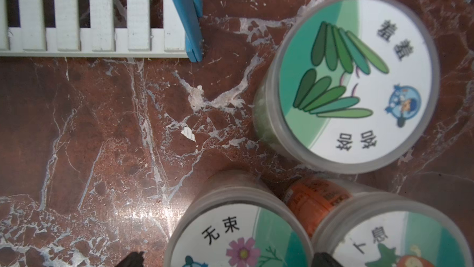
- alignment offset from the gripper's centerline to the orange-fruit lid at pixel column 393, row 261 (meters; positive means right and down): +0.089, +0.002
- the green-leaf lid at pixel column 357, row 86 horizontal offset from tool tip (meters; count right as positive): +0.064
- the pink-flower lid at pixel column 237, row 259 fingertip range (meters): 0.006
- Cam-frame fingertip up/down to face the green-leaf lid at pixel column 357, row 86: up
